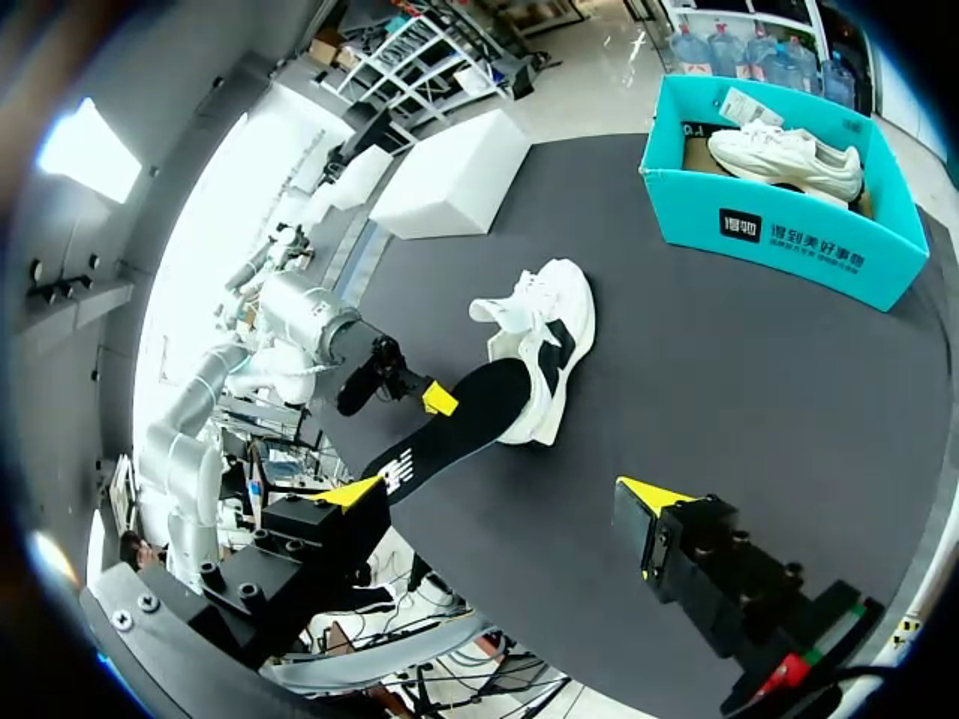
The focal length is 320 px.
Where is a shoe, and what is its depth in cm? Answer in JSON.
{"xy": [547, 318], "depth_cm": 42.2}
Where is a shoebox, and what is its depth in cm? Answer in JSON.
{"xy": [721, 220], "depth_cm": 29.4}
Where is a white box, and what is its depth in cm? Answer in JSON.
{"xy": [451, 183], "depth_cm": 55.2}
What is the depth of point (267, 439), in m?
1.841
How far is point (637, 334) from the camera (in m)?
0.414
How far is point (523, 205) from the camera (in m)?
0.618
